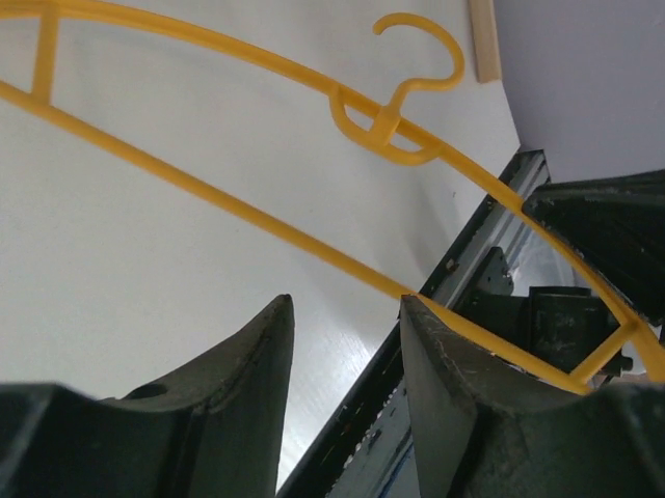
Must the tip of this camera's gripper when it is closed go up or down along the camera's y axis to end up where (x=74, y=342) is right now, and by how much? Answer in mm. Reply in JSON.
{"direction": "down", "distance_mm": 29}

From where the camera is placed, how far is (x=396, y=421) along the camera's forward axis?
1.315 feet

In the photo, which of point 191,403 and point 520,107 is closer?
point 191,403

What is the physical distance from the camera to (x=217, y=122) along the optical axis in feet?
0.928

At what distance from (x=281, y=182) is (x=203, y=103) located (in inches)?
2.85

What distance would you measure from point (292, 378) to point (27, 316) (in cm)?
16.9

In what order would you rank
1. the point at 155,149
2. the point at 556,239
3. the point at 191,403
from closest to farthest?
the point at 191,403 → the point at 556,239 → the point at 155,149

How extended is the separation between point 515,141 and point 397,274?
0.313m

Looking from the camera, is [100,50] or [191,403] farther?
[100,50]

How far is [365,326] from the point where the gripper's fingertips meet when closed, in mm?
234

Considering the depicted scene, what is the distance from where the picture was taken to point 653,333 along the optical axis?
199 mm

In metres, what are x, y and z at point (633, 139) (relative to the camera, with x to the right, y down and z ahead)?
(0.393, -0.143, 0.563)

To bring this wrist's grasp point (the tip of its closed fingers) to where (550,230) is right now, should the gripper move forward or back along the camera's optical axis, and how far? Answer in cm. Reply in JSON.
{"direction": "forward", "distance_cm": 6.6}

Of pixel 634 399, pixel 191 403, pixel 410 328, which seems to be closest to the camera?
pixel 634 399

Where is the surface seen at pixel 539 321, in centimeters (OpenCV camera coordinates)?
(18.5, 6.5, 38.9)

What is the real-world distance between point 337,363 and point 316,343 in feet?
0.096

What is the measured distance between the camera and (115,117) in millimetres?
242

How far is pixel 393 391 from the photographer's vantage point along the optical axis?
1.307 ft

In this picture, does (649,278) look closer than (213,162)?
Yes

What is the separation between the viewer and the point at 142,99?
251 mm

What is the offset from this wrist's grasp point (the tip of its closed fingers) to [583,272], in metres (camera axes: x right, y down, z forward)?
(0.119, -0.007, 0.066)

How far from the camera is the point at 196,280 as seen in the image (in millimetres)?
272

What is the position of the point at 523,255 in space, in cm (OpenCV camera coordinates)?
(25.8, 0.9, 59.1)

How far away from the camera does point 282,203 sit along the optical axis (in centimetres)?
31.8

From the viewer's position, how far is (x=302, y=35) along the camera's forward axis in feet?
1.090

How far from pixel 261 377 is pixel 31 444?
0.059 m

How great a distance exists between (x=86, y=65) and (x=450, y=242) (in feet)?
1.185
